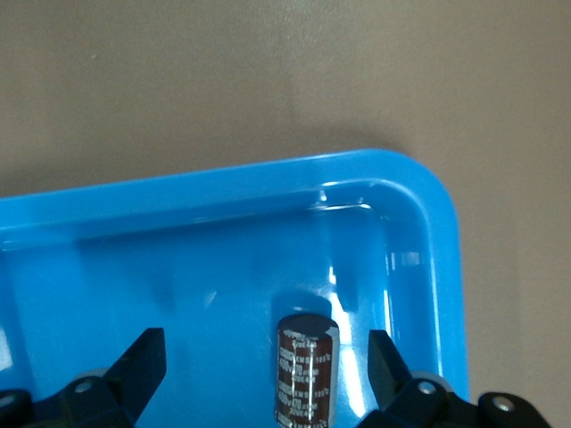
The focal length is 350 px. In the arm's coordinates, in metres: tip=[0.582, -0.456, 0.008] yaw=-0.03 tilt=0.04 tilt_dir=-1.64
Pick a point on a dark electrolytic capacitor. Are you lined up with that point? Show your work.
Dark electrolytic capacitor: pixel (308, 336)
Where the gripper would land: (268, 335)
Error right in the picture ≈ 0.020 m
Error up in the picture ≈ 0.012 m
Picture right, in the arm's axes = (cos(yaw), sin(yaw)) = (cos(-0.03), sin(-0.03)) = (1.000, -0.030)
Picture up, in the arm's axes = (-sin(yaw), cos(yaw)) = (0.030, 1.000)
Move = error right × picture right + error up × picture up = 0.020 × (1.000, -0.030) + 0.012 × (0.030, 1.000) = (0.020, 0.011) m
Target = tip + move = (0.582, -0.456) + (0.020, 0.011) = (0.602, -0.445) m
Distance to move = √(0.020² + 0.011²) = 0.023 m
Lined up (within 0.02 m)? 0.023 ≥ 0.02, so no
